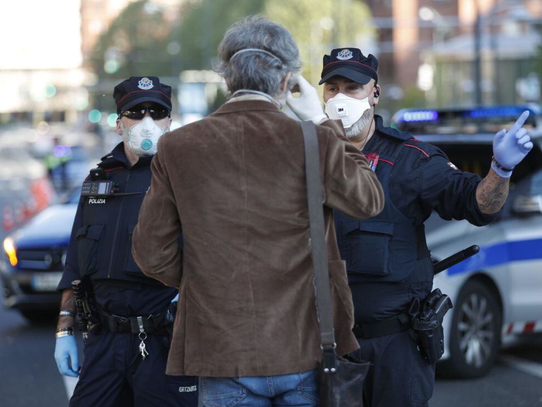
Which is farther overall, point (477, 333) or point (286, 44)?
point (477, 333)

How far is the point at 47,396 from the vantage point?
13.4 metres

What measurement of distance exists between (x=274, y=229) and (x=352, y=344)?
1.65 feet

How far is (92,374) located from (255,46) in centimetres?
220

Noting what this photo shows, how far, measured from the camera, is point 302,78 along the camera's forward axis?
226 inches

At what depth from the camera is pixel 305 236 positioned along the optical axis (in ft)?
17.4

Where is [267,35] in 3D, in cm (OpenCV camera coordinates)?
(-1, -51, 544)

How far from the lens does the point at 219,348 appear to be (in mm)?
5325

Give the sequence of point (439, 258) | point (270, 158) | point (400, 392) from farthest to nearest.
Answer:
point (439, 258) → point (400, 392) → point (270, 158)

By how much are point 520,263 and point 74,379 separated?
3.63 m

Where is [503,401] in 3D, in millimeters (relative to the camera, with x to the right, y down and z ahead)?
(1573, 1337, 12228)

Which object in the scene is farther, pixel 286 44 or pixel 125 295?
pixel 125 295

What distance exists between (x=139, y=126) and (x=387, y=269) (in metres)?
1.36

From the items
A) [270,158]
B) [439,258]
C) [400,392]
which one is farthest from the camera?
[439,258]

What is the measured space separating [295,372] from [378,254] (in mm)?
1592

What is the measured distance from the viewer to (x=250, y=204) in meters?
5.24

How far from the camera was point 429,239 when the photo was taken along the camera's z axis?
1310 centimetres

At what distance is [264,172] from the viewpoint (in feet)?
17.2

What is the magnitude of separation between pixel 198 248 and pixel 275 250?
0.26 metres

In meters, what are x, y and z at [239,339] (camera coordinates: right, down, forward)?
(-0.09, 0.40, 5.28)

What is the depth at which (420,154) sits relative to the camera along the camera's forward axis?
7.12 metres

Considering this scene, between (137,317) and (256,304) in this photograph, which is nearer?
(256,304)

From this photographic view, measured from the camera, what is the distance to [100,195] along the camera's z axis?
753 cm
